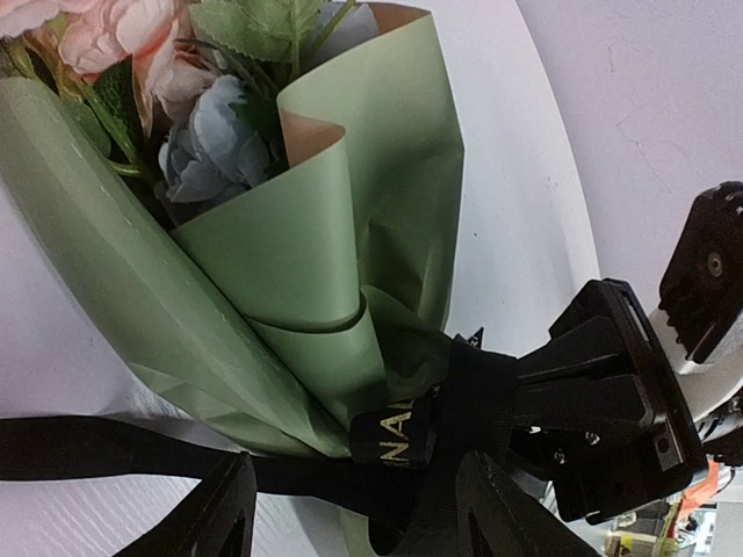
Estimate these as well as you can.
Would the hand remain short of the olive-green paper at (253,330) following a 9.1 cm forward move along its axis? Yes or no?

no

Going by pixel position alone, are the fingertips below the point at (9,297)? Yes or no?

yes

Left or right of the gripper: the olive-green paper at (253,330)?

left

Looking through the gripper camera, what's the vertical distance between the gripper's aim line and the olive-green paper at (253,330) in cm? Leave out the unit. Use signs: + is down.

-1.7

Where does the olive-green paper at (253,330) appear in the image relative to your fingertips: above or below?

above

